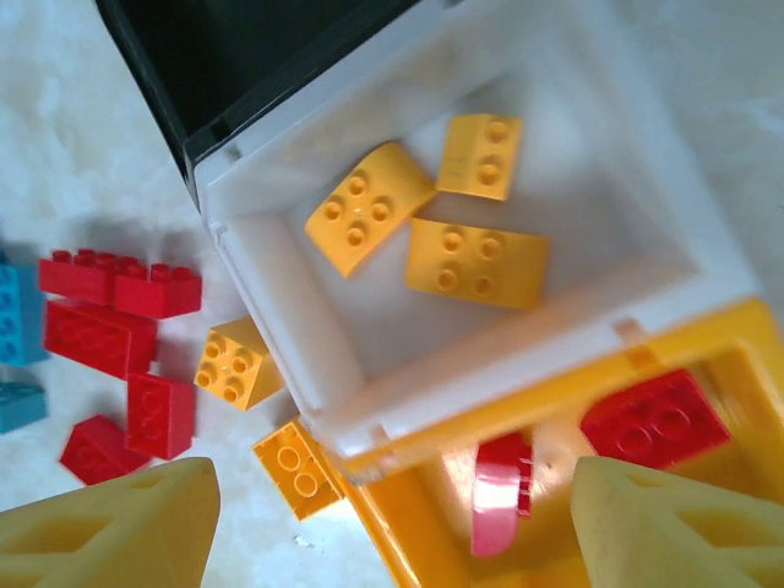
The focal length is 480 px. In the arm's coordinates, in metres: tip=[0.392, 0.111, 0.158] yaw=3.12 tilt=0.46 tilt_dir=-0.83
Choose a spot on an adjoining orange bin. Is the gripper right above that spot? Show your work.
Adjoining orange bin: at (404, 553)
Spot straight below the gripper: (461, 380)
Error right in the picture ≈ -0.031 m
Error up in the picture ≈ -0.094 m
Picture right, in the arm's axes = (cos(yaw), sin(yaw)) = (cos(3.12), sin(3.12)) = (-1.000, 0.022)
Picture up, in the arm's axes = (-sin(yaw), cos(yaw)) = (-0.022, -1.000)
Move = error right × picture right + error up × picture up = -0.031 × (-1.000, 0.022) + (-0.094) × (-0.022, -1.000) = (0.033, 0.093) m
Target = tip + move = (0.392, 0.111) + (0.033, 0.093) = (0.425, 0.204) m
Length of the move = √(0.033² + 0.093²) = 0.099 m
Lined up (within 0.02 m)? 0.099 ≥ 0.02, so no
